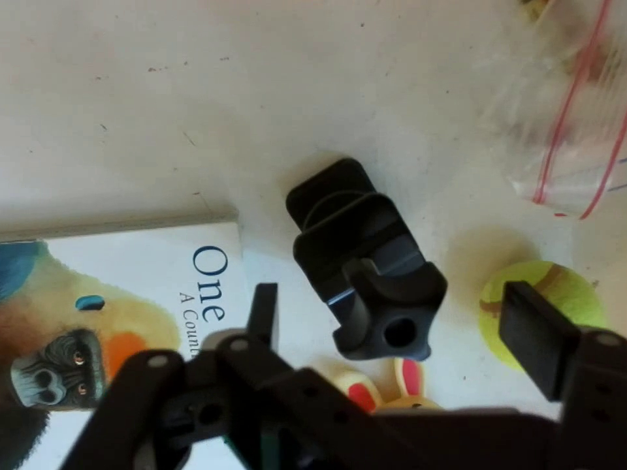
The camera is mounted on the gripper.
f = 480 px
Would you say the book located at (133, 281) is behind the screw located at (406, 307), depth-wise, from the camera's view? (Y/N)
Y
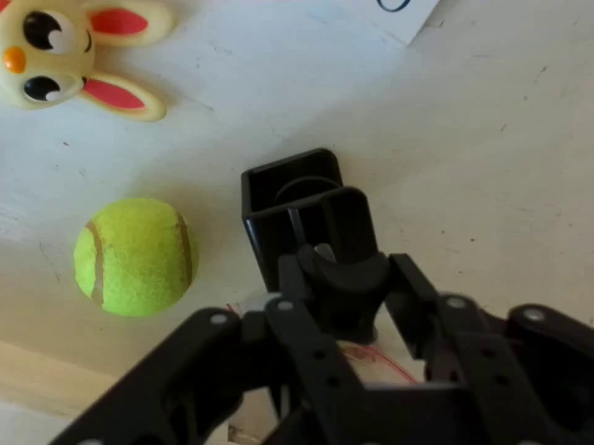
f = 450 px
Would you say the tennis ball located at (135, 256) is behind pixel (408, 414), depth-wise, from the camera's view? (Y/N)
Y
